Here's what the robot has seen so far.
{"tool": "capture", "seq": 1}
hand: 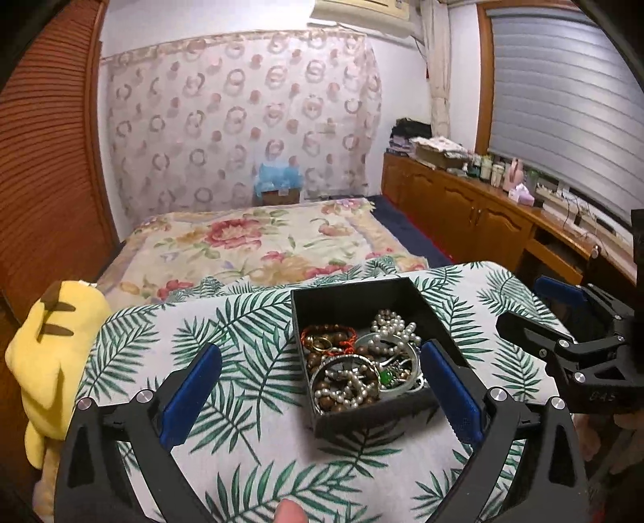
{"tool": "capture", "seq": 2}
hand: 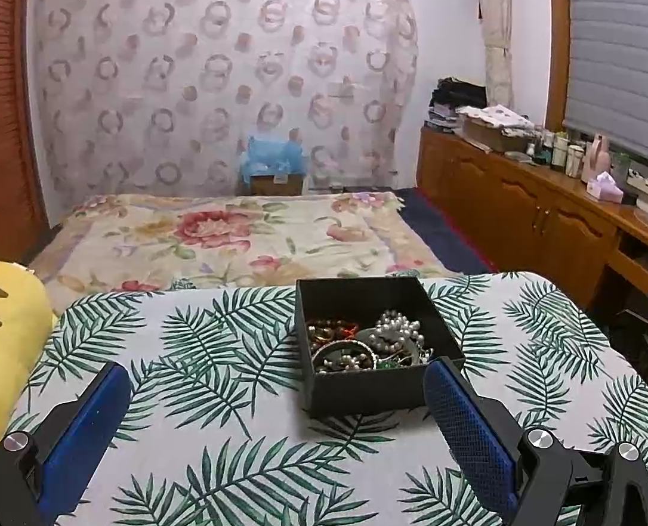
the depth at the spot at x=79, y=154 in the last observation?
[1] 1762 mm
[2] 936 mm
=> [1]
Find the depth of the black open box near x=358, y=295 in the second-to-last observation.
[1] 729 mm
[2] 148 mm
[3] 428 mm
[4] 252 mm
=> [4]
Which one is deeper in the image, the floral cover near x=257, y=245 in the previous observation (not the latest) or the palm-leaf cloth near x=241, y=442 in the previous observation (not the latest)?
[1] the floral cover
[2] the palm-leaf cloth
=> [1]
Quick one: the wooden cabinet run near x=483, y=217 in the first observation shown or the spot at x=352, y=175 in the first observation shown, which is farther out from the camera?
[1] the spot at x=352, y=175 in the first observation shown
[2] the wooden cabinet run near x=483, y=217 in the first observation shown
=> [1]
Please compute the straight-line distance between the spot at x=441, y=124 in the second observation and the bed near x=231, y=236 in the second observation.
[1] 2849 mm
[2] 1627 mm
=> [2]
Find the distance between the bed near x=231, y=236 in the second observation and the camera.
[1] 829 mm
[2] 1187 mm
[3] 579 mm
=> [2]
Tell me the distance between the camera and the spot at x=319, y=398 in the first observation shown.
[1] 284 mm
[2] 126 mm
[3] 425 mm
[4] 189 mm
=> [4]
